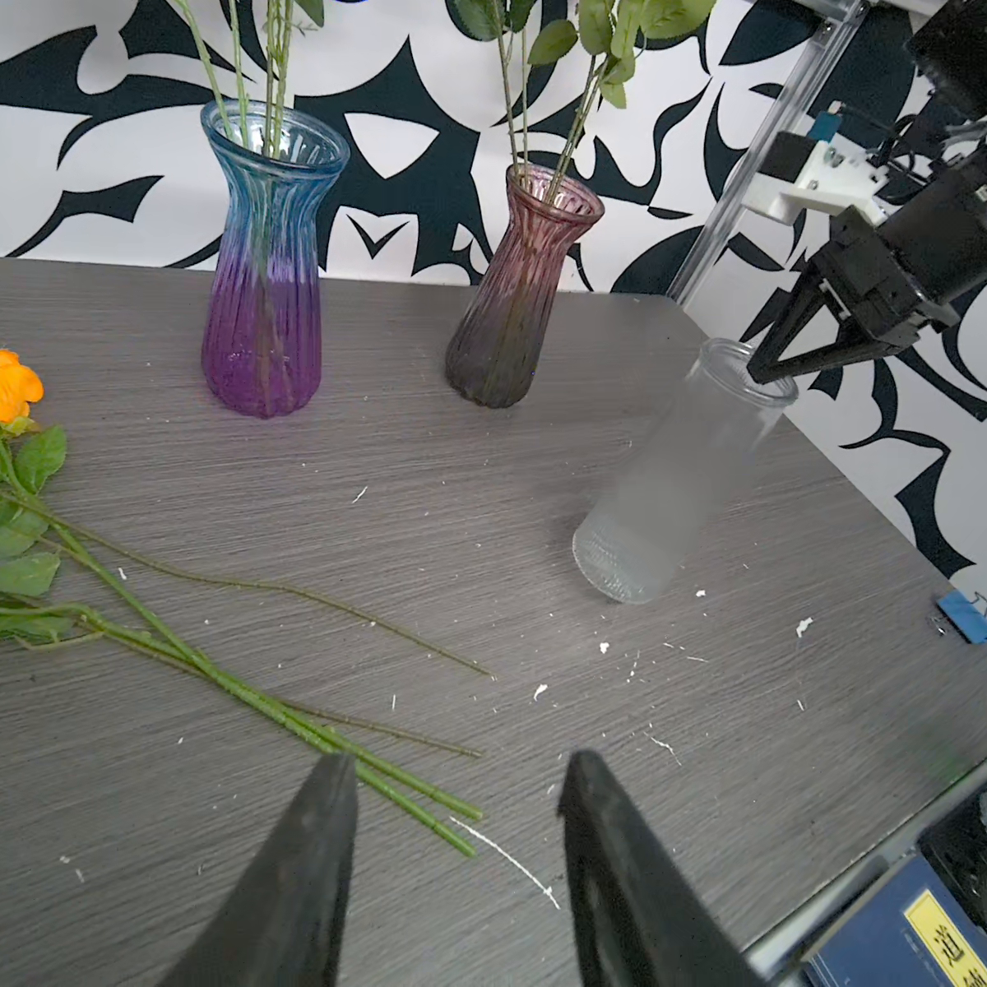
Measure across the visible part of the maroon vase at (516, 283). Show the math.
Real size ≈ 20.0 cm
Edges: (468, 397), (550, 205)
Size in the image = √((550 - 468)² + (397 - 205)²) = 209 px
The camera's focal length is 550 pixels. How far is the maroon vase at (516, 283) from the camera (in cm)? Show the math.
Depth = focal length · real size / size in the image = 550 · 20.0 / 209 = 52.6 cm
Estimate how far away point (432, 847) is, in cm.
32.9
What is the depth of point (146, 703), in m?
0.333
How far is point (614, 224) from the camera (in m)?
0.884
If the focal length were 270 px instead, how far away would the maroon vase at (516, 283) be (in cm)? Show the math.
Depth = focal length · real size / size in the image = 270 · 20.0 / 209 = 25.8 cm
